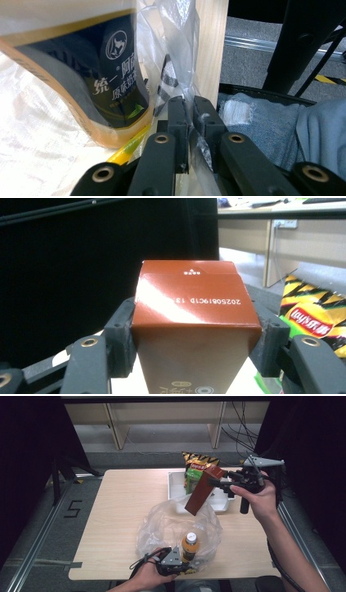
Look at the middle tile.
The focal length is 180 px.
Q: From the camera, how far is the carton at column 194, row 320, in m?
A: 0.075 metres
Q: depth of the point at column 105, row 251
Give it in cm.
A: 120.6 centimetres
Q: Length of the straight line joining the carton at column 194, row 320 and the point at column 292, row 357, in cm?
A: 3.8 centimetres
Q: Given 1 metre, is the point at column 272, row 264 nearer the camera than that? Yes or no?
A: no
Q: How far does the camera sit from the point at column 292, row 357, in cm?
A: 6.4 centimetres
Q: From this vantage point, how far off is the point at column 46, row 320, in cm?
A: 115.4 centimetres
